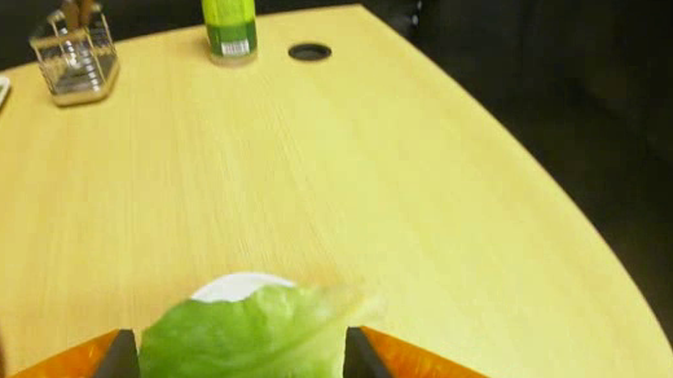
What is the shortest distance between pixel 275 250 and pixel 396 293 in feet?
0.299

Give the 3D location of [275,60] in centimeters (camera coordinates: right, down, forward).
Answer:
(-7.2, -18.3, 49.9)

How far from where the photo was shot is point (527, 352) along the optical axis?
238 millimetres

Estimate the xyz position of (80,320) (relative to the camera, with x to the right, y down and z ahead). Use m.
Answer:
(-0.167, 0.107, 0.237)

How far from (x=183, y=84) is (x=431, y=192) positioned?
31.2 centimetres

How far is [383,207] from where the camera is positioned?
327 mm

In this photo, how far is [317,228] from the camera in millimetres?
310

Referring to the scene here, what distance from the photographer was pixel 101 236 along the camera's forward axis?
0.292 metres

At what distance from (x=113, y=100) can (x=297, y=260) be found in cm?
32.3

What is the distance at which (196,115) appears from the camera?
411 mm

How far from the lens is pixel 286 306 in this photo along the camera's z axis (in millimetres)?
248

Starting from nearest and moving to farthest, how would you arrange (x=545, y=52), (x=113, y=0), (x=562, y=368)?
1. (x=562, y=368)
2. (x=113, y=0)
3. (x=545, y=52)

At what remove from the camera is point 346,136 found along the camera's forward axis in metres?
0.390

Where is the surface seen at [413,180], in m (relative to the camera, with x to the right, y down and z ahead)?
(0.065, -0.007, 0.350)

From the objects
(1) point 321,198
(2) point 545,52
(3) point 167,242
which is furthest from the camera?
(2) point 545,52

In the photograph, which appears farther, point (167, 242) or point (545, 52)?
point (545, 52)

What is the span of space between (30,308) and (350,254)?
0.776ft

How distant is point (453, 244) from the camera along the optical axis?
303 mm

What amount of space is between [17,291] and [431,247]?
311 mm

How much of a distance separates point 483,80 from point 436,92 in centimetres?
48.0

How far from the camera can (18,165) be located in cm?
34.5

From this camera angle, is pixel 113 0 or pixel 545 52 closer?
pixel 113 0
